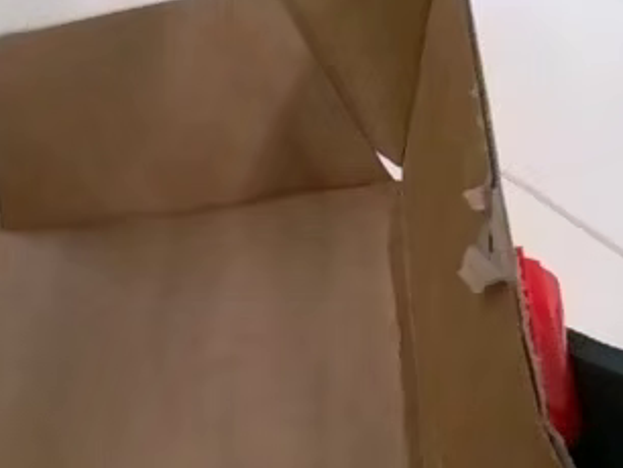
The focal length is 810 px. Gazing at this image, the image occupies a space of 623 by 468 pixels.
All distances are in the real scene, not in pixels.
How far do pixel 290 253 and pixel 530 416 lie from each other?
0.090 m

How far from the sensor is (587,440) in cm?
8.2

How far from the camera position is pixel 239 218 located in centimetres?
17.4

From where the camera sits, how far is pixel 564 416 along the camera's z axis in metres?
0.082

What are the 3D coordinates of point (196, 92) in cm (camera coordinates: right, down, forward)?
(-2.3, -2.8, 15.7)

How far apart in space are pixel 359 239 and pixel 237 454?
4.9cm

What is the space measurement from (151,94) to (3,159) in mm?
33

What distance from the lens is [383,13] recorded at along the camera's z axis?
140mm

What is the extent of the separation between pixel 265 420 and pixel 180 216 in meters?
0.053

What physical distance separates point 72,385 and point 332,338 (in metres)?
0.052

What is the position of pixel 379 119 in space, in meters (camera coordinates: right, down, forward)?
(0.012, -0.022, 0.158)

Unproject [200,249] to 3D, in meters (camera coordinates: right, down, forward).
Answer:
(-0.024, 0.003, 0.171)

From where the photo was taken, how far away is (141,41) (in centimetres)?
14.8

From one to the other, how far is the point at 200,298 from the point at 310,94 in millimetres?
46

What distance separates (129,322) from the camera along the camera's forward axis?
0.160m

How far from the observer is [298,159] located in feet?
0.554

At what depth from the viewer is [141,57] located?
149mm

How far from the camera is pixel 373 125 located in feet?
0.524
